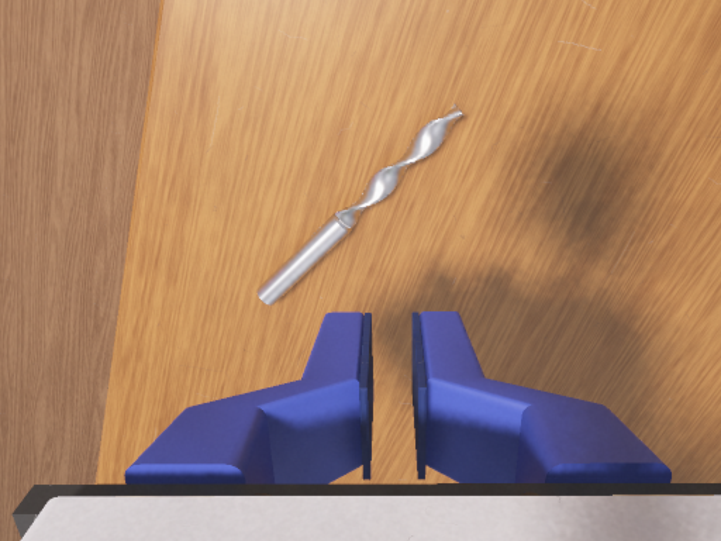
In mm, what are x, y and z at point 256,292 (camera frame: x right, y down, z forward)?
(-43, 9, 235)

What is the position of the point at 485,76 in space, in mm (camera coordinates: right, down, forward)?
(45, -70, 197)

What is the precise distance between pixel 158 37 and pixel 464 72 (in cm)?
10.9

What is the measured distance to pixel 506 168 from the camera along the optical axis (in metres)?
0.212

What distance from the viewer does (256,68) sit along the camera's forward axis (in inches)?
7.87

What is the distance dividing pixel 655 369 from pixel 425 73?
17.0 centimetres

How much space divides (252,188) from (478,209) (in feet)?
0.296

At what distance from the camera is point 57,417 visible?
117.1cm

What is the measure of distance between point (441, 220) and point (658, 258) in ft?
0.300

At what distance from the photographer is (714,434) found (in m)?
0.267

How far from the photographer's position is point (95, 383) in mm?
1124

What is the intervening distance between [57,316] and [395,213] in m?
1.018

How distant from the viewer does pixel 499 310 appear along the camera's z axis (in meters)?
0.241

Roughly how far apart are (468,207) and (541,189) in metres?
0.029

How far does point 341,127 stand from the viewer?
0.208m

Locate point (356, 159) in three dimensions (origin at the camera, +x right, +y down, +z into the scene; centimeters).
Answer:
(-0.1, -4.3, 21.3)

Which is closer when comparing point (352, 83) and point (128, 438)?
point (352, 83)

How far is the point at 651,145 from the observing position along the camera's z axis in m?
0.205

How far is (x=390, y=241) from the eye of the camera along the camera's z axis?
0.750 ft
